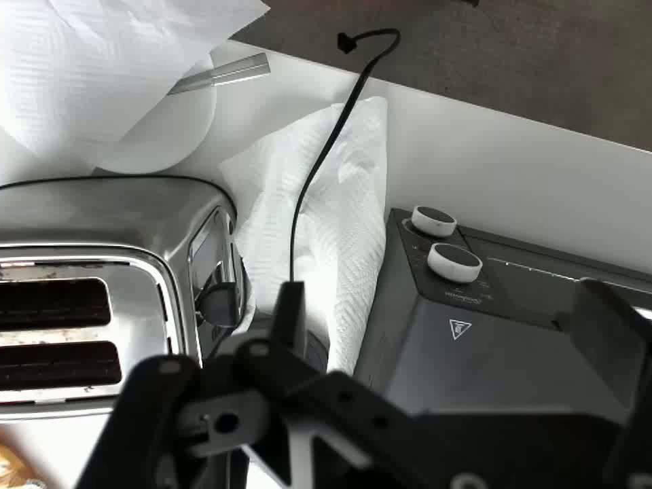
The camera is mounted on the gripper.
Tell me the distance from the viewpoint to pixel x=70, y=290.
A) 35 centimeters
B) 18 centimeters
-> A
What is the direct line distance between pixel x=437, y=423 and pixel x=39, y=85?
A) 8 centimeters
B) 14 centimeters
C) 50 centimeters
D) 27 centimeters
-> C
What's the spatial distance between pixel x=493, y=116 and pixel x=133, y=331?
A) 68 centimeters
B) 115 centimeters
C) 40 centimeters
D) 24 centimeters
-> C
